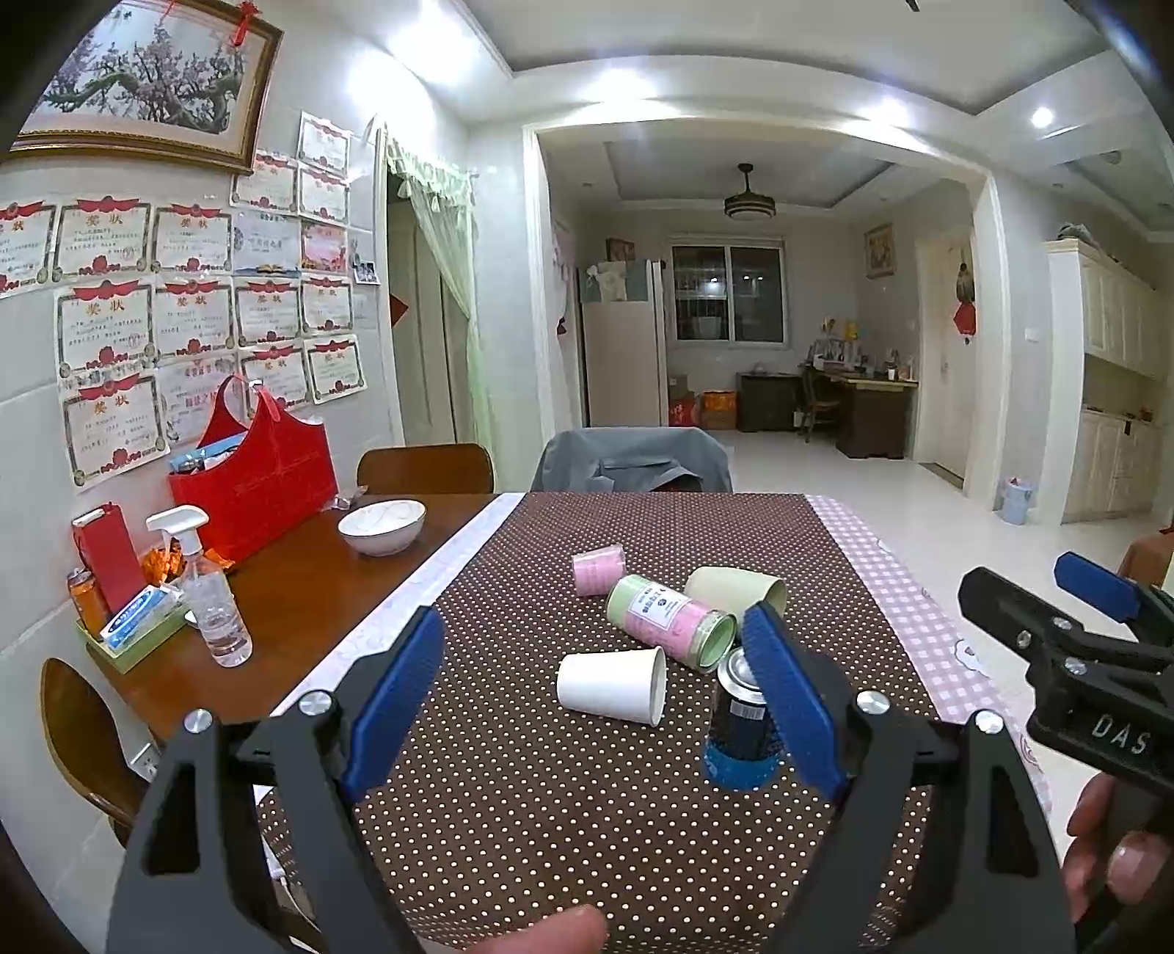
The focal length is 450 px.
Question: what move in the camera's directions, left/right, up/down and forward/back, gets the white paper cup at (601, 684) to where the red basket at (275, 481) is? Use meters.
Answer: left 0.688 / up 0.183 / forward 0.448

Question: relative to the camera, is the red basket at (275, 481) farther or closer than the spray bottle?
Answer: farther

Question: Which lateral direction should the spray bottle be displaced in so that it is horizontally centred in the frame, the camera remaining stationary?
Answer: right

